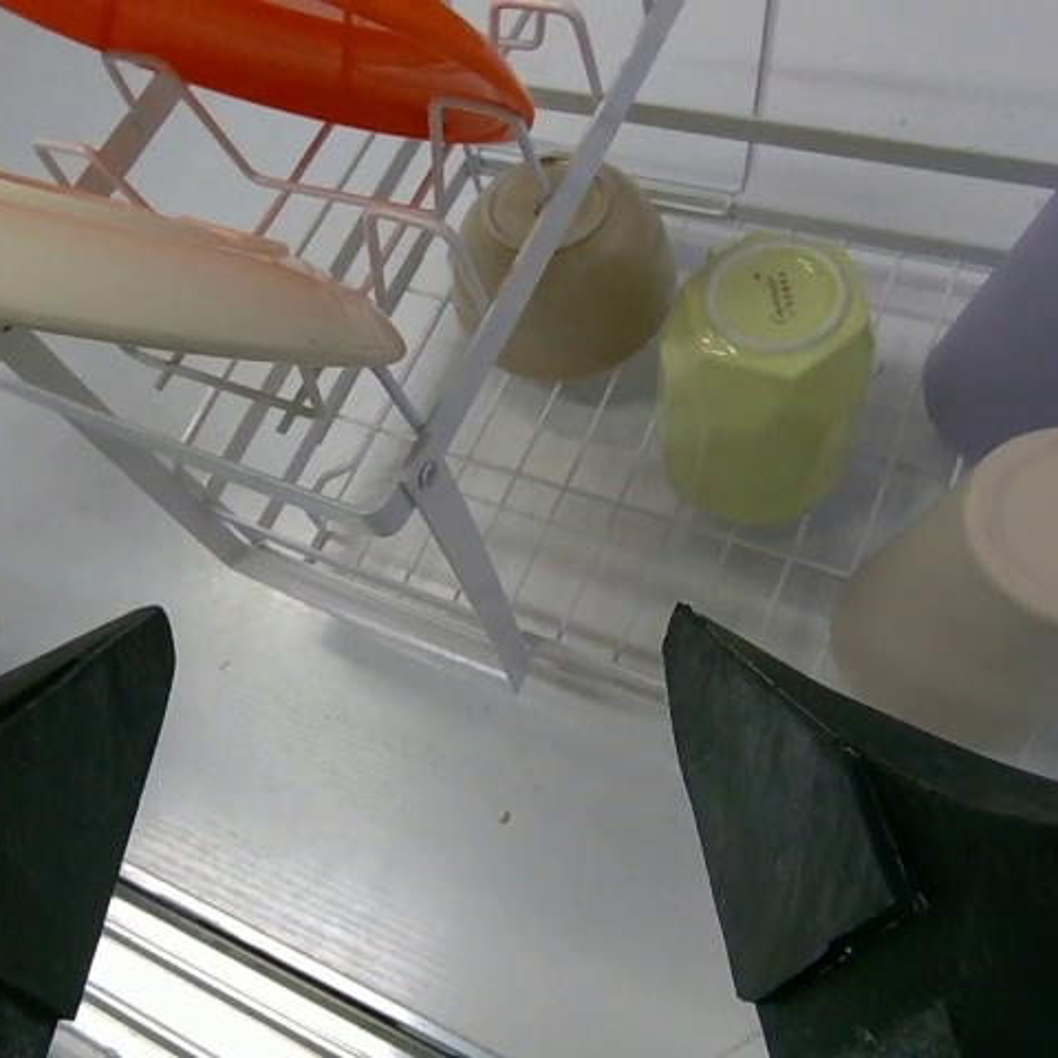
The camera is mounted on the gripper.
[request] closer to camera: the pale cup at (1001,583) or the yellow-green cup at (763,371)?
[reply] The pale cup is closest.
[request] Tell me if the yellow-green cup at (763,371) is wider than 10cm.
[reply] Nope.
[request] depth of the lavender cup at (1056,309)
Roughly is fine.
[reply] The lavender cup at (1056,309) sits about 29cm away.
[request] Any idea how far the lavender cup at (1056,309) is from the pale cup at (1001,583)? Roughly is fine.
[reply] About 12cm.
